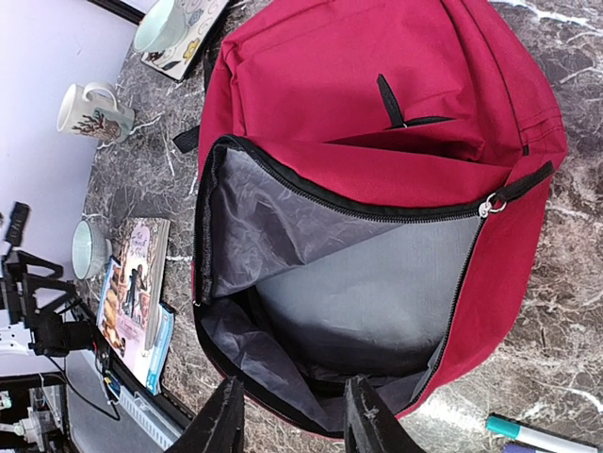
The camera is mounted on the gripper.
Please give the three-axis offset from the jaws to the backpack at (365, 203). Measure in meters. right 0.040, up 0.022, forward 0.105
